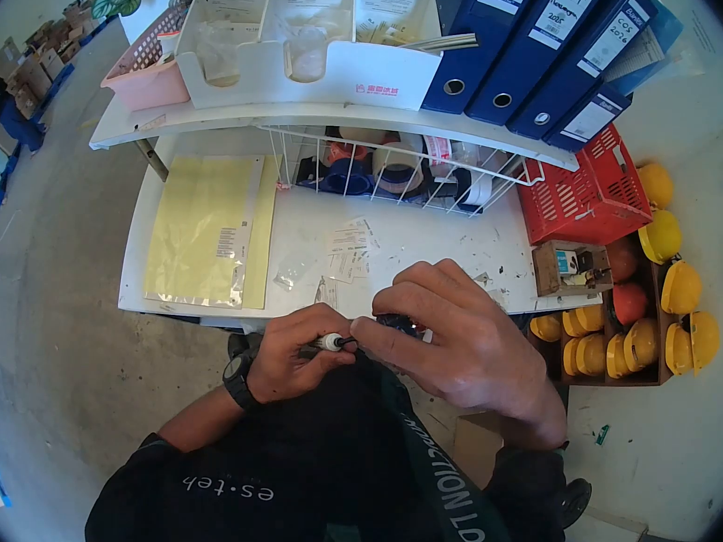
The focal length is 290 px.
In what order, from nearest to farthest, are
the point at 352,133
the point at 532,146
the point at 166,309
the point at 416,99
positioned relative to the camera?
the point at 416,99 < the point at 532,146 < the point at 166,309 < the point at 352,133

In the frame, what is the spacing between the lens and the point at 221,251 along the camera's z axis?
48.0 centimetres

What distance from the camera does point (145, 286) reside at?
436mm

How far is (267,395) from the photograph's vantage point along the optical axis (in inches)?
10.11

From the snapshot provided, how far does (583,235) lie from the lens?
0.460 meters

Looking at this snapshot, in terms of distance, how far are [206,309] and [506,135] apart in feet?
1.898

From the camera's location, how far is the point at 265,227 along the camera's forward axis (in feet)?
1.659

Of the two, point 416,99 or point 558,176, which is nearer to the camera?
point 416,99

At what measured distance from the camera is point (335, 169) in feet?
1.627

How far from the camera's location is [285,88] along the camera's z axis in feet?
0.963

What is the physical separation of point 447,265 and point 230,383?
243 millimetres

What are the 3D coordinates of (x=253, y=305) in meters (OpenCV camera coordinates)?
(-0.185, 0.059, 0.467)

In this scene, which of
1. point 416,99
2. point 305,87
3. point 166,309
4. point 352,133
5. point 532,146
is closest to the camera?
point 305,87

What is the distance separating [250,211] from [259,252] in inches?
3.31

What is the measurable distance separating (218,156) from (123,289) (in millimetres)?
340

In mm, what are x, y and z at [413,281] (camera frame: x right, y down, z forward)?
(31, 7, 174)

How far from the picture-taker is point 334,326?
0.247 m

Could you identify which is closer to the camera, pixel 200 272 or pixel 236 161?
pixel 200 272

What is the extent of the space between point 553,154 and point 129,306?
82.8 centimetres

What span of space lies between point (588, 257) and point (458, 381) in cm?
62.6

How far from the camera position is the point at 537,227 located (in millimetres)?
574

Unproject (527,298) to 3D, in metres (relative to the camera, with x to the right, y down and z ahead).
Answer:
(0.369, 0.062, 0.563)
